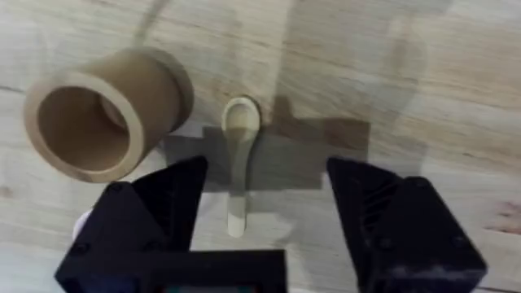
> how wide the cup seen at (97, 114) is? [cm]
5.5
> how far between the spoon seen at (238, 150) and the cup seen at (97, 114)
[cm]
9.0
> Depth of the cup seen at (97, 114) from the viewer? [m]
0.179
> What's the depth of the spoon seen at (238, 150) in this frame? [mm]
204
